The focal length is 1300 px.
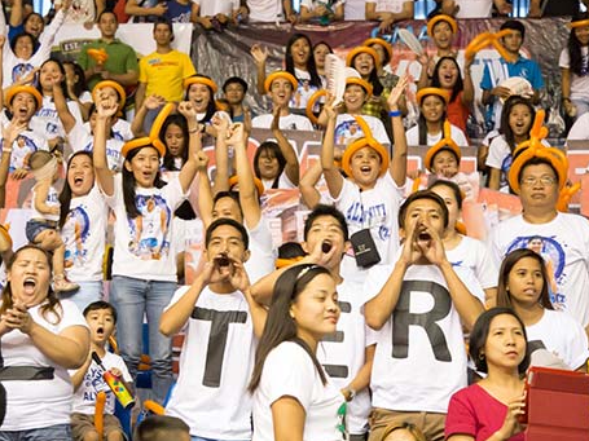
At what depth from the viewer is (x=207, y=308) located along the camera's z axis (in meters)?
5.78

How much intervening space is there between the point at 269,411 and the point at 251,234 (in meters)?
2.64

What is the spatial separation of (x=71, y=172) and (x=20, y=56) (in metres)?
3.77

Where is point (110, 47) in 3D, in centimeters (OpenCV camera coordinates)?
(-167, -158, 1175)

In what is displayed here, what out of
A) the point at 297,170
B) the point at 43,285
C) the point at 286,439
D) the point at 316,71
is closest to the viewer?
the point at 286,439

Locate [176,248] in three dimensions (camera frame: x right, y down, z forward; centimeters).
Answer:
(-70, 17, 775)

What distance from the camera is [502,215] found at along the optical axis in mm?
8502

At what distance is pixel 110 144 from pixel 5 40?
8.16 feet

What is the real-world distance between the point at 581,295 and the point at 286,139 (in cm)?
346

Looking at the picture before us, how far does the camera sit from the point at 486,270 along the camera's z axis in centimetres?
643

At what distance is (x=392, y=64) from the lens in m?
11.7

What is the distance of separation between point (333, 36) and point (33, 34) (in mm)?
2841

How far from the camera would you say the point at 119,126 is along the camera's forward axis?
404 inches

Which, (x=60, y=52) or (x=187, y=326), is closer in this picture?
(x=187, y=326)

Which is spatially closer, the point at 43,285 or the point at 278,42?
the point at 43,285

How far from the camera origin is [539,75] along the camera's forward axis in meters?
11.4

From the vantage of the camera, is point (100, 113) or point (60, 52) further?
point (60, 52)

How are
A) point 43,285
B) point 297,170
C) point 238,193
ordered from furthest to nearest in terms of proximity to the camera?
1. point 297,170
2. point 238,193
3. point 43,285

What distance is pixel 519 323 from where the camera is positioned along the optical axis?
4.87 meters

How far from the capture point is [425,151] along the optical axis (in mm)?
9528

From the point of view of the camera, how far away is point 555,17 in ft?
39.1

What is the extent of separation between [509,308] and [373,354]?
33.1 inches

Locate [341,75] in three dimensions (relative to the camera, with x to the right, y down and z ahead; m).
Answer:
(0.30, -0.93, 8.36)
